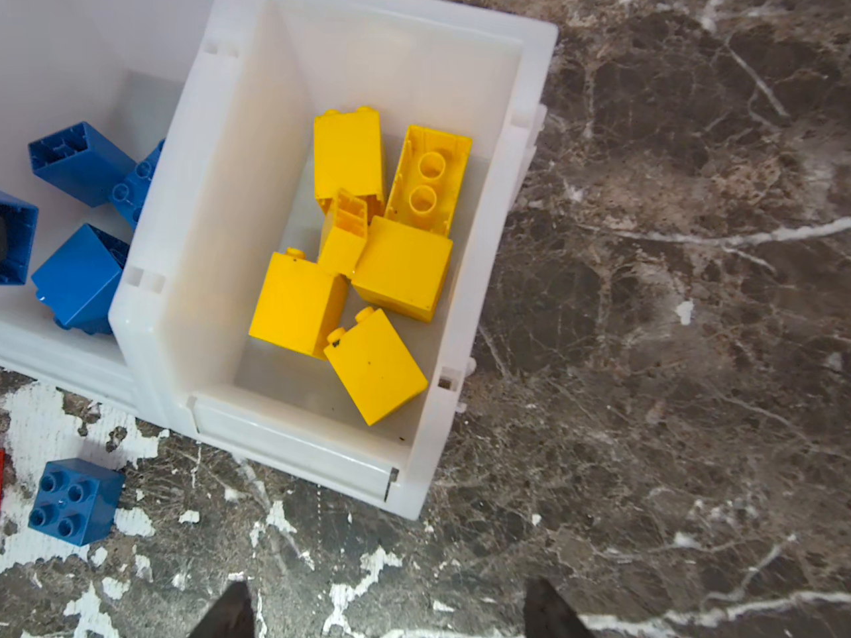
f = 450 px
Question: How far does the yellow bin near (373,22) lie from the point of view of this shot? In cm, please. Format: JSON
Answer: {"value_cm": 17.0}

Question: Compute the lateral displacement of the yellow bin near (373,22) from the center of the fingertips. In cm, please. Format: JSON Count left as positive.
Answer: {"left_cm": 0.2}

